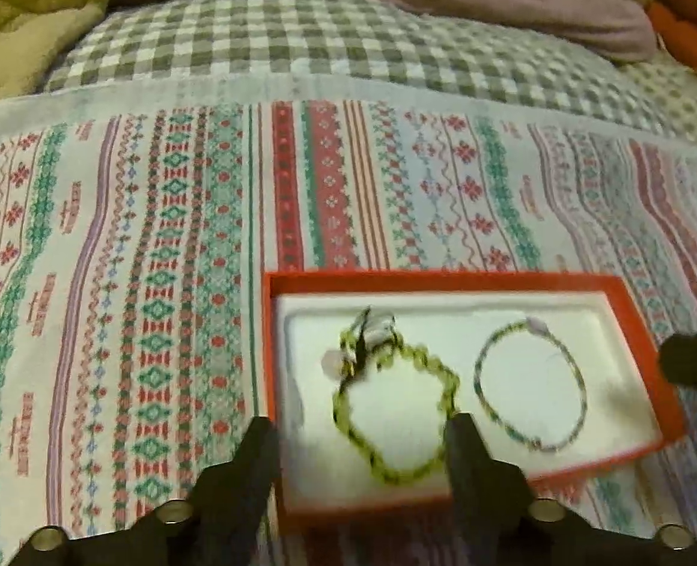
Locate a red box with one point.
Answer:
(648,345)

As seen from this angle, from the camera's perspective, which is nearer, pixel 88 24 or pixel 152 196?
pixel 152 196

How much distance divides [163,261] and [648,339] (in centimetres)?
26.3

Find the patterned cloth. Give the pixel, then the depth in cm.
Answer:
[124,321], 20.1 cm

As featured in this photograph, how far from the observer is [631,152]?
1.006ft

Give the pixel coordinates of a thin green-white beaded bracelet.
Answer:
(531, 381)

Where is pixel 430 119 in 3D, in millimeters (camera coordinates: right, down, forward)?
(57, -117, 284)

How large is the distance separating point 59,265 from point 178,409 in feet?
0.44

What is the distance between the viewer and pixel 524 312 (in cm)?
19.4

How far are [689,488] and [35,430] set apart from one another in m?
0.40

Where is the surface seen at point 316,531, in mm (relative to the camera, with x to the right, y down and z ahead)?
(-15, 108, 163)

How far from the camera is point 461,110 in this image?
295mm

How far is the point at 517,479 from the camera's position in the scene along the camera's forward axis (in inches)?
3.26

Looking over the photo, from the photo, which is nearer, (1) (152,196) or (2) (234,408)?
(2) (234,408)

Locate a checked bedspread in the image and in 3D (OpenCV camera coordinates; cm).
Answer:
(304, 39), at (-3.7, -19.8, 30.6)

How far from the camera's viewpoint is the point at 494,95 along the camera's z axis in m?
0.31

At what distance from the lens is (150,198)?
9.61 inches

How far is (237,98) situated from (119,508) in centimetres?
26.0

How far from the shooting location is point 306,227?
0.24m

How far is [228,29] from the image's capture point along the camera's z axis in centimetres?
31.7

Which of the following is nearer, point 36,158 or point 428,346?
point 428,346
